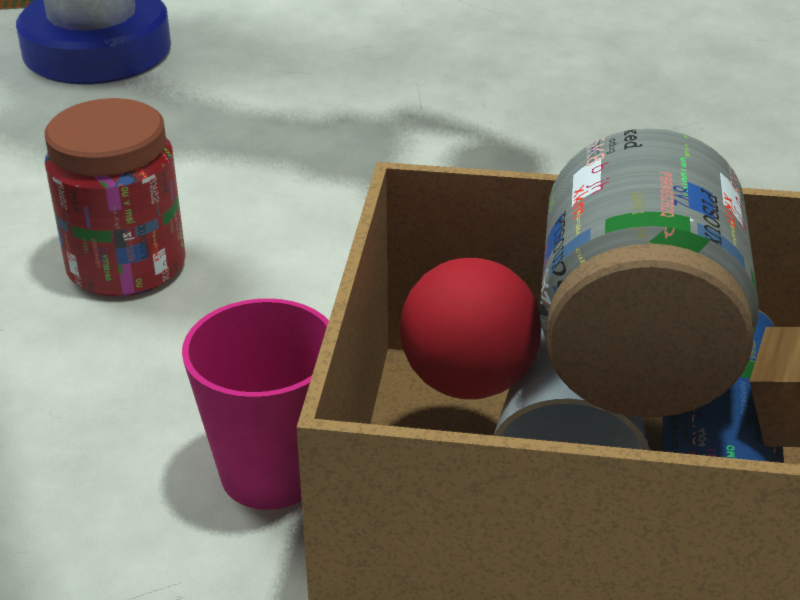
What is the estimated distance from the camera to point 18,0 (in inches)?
111.21

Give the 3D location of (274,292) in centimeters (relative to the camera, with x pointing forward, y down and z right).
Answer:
(75.9, -0.4, -7.5)

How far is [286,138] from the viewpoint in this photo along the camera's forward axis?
906mm

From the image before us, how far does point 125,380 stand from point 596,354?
28.8cm

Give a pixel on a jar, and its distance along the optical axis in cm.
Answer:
(114, 196), 70.8 cm

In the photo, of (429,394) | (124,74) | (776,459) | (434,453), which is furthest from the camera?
(124,74)

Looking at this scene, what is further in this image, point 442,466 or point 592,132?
point 592,132

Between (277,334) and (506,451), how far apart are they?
0.587 ft

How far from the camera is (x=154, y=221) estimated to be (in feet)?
2.398

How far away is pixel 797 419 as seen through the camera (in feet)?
1.769

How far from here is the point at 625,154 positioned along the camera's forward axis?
1.816ft

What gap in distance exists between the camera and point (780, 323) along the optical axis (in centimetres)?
66.4

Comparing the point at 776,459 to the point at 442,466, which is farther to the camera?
the point at 776,459

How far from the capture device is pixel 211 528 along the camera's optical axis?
60.8 cm

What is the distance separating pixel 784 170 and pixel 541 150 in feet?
0.544

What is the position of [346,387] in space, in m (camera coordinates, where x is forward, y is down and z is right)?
(0.569, 0.039, -0.024)

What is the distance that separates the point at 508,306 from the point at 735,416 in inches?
4.35

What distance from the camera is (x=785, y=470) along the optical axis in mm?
469
